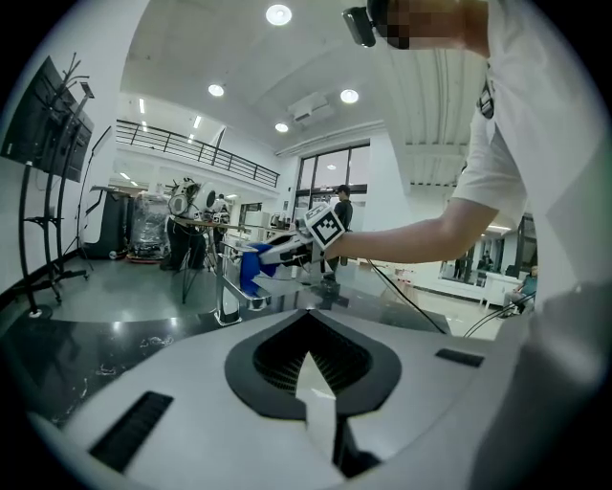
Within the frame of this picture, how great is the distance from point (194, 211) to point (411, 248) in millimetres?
1594

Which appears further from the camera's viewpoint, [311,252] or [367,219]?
[367,219]

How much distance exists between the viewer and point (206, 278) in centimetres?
173.9

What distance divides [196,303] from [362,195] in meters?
5.144

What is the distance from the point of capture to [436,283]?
2.977 m

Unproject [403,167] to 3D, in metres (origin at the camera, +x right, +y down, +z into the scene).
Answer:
(1.987, -1.490, 2.437)

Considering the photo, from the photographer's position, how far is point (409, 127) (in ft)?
5.066

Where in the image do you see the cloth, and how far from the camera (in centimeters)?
(251, 270), 29.8 centimeters

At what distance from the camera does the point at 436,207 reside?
10.182ft

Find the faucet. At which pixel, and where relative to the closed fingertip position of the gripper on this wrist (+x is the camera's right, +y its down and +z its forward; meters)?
[229, 299], offset (-0.188, 0.088, 0.194)

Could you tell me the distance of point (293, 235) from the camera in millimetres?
343

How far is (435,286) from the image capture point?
2.981 m

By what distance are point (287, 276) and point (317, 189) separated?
4.439 metres

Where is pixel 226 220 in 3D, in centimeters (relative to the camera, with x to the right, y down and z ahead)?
(-82.7, -19.8, 137.3)

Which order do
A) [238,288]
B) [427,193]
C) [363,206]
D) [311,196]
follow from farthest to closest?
[311,196] > [363,206] > [427,193] > [238,288]

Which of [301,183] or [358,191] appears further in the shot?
[301,183]

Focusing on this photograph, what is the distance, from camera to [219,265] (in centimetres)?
29.4

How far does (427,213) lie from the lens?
325.3cm

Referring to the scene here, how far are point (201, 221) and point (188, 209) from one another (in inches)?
10.21
